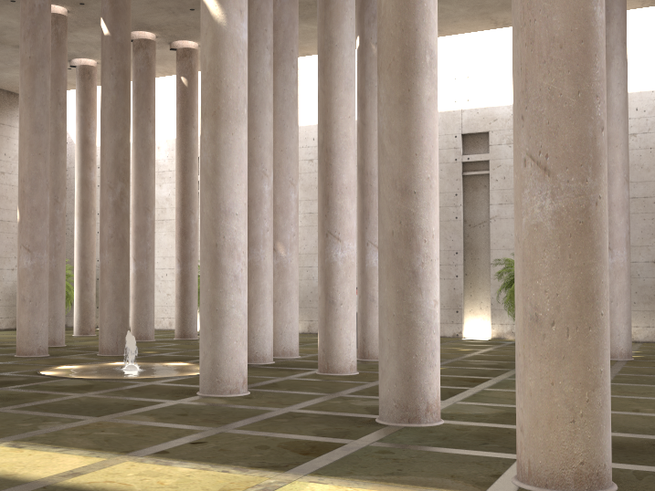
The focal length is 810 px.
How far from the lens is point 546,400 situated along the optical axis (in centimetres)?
702

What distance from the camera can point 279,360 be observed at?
65.2 ft

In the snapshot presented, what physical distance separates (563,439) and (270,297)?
12.5 meters

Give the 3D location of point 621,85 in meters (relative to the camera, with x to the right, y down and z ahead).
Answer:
(7.29, -3.98, 20.69)

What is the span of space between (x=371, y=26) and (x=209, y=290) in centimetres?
984

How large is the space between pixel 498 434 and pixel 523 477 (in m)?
2.58

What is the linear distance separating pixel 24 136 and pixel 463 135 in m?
15.7

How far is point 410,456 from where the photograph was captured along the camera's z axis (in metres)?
8.39

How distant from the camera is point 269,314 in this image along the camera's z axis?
62.1 feet

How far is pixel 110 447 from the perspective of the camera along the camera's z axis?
28.5 feet

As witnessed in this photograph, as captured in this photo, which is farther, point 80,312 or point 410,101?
point 80,312

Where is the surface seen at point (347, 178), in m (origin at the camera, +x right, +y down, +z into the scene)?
(0.40, -1.37, 16.67)

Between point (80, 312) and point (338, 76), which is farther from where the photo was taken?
point (80, 312)

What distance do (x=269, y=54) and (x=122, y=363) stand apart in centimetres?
800

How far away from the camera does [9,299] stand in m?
34.7

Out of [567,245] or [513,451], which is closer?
[567,245]

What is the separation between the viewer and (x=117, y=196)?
21.1 metres

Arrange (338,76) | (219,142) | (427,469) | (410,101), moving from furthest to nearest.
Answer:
(338,76), (219,142), (410,101), (427,469)

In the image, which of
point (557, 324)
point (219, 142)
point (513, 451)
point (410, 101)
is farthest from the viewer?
point (219, 142)

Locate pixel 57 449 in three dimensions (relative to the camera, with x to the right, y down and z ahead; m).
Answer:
(-2.92, 2.21, 8.56)

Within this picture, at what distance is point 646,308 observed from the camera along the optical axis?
2695 cm

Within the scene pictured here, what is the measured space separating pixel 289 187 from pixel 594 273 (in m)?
14.1

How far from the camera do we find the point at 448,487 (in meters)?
7.09
